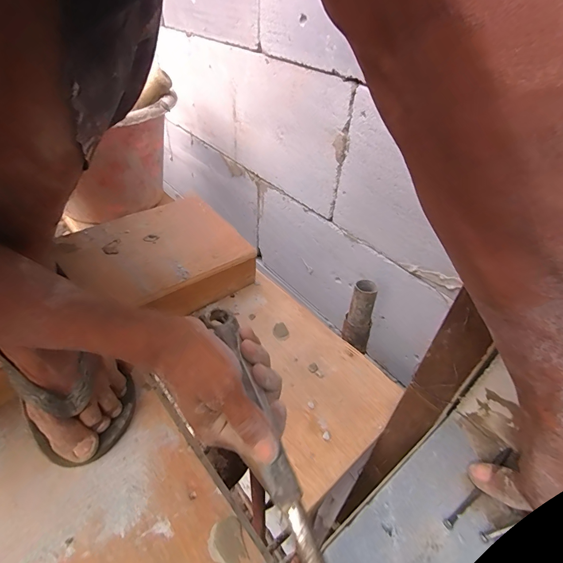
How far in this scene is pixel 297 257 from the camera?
661mm

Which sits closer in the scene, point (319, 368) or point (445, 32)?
point (445, 32)

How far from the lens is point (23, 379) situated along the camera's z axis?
306 mm

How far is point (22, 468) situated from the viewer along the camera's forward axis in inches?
12.82

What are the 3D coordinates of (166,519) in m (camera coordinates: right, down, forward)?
(-0.099, 0.205, 0.299)

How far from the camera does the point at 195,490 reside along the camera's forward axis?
12.52 inches

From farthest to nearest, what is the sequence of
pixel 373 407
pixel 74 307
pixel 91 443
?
pixel 373 407 > pixel 91 443 > pixel 74 307

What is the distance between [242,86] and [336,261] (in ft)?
1.121

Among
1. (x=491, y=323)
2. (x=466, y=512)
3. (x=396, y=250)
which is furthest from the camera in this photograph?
(x=396, y=250)

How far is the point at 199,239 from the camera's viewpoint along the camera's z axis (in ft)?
1.628

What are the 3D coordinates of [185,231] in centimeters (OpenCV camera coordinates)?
(-14.0, -7.3, 50.9)

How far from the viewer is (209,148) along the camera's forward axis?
2.495 feet

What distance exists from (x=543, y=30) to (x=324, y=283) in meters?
0.532

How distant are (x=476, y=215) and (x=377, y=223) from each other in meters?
0.345

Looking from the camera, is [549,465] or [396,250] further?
[396,250]

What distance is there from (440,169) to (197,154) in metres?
0.757

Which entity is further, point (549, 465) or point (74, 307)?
point (74, 307)

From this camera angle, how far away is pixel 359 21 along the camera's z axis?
0.128 m

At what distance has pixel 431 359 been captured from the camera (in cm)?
28.5

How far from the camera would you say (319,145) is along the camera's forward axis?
511 mm

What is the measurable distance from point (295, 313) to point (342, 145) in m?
0.242

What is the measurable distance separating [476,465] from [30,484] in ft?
1.267

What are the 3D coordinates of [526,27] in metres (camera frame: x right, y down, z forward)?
(0.072, -0.075, 0.103)
